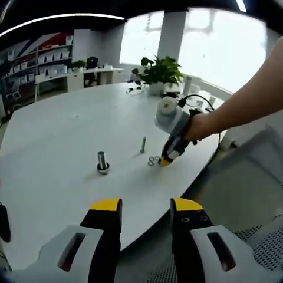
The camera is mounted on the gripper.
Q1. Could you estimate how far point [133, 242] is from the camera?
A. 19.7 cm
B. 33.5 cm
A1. A

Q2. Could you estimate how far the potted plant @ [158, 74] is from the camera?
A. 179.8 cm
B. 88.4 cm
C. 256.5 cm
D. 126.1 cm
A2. B

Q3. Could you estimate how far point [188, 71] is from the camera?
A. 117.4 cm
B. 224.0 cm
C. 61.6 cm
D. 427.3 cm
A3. B

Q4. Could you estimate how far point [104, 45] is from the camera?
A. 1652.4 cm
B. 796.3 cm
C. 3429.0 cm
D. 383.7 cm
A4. D

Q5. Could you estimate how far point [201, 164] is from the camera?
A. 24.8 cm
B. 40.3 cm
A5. B

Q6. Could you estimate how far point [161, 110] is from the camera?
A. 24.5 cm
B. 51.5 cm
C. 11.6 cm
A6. A

